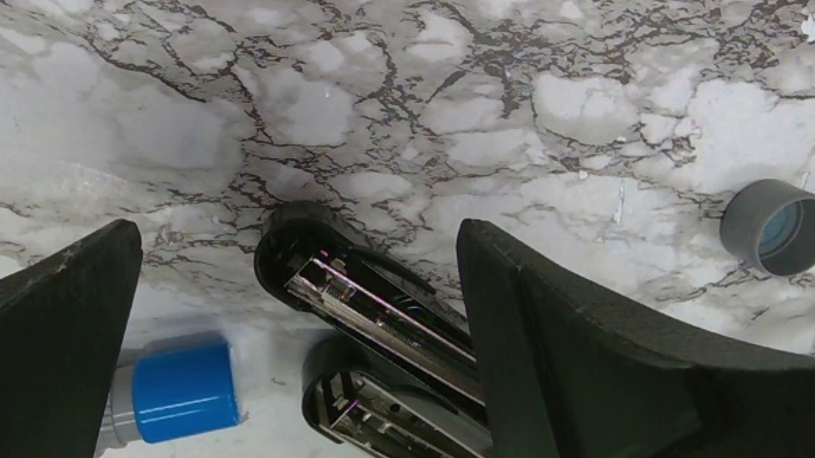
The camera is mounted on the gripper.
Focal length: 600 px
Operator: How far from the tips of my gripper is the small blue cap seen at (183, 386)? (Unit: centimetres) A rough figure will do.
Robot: Distance is 8cm.
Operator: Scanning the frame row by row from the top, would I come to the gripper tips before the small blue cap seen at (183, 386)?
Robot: Yes.
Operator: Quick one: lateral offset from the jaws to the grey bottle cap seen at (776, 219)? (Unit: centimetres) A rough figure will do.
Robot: 18cm to the right.
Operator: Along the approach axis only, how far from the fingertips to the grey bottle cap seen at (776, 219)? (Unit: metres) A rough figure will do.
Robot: I'd say 0.04m.
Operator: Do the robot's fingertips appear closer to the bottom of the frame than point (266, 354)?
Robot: No.
